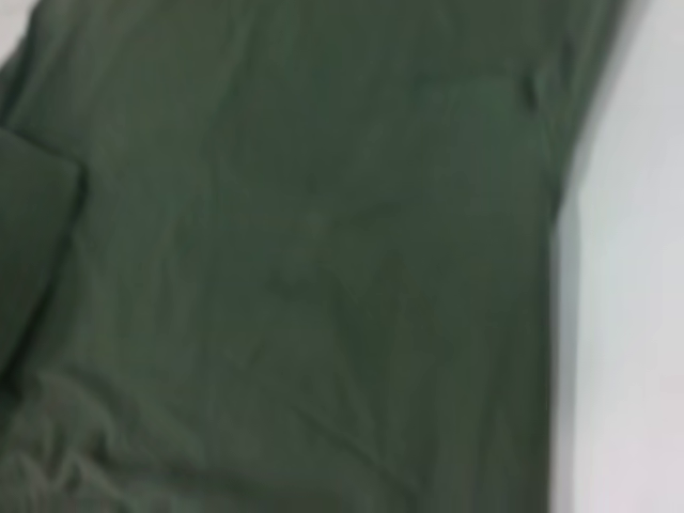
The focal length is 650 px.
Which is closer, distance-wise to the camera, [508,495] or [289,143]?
[508,495]

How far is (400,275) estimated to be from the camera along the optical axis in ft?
1.07

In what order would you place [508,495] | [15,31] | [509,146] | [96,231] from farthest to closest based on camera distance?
[15,31], [96,231], [509,146], [508,495]

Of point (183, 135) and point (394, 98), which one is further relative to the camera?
point (183, 135)

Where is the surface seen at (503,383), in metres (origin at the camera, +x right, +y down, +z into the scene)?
(0.068, 0.054, 0.283)

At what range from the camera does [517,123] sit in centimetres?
31.5

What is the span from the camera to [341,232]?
0.35 meters

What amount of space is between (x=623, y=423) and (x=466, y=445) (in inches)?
2.56

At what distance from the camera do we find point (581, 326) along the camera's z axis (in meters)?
0.27

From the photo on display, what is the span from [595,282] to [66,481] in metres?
0.33

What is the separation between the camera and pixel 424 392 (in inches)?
11.81

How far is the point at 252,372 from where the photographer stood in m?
0.35

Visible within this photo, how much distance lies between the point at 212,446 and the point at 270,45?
0.25m

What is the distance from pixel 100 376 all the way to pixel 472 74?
0.29 m

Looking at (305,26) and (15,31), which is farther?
(15,31)

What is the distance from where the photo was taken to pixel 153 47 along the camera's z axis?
0.49 metres

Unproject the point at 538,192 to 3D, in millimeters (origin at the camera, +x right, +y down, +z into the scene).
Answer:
(87, -30, 299)

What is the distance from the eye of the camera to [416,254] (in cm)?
32.4

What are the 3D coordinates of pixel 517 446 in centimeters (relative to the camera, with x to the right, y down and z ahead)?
(7.1, 7.9, 27.3)

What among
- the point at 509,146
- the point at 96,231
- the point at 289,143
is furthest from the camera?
the point at 96,231

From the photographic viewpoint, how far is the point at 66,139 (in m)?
0.51

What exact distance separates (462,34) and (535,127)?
0.253ft

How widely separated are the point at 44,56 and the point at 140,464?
382mm
